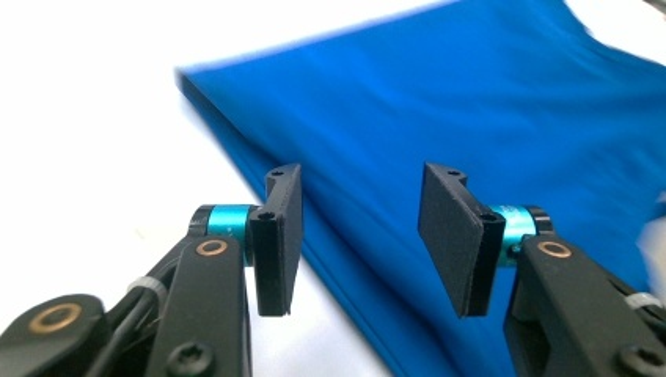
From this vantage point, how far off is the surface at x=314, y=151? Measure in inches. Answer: Close to 7.4 in.
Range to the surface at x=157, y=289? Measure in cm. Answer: The surface at x=157, y=289 sits about 6.5 cm away.
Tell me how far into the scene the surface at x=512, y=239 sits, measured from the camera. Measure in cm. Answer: The surface at x=512, y=239 sits about 7.7 cm away.
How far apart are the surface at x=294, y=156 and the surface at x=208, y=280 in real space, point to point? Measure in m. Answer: Approximately 0.133 m.
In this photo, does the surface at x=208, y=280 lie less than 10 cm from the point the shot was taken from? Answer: Yes
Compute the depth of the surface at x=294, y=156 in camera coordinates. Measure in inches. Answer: About 7.4 in.
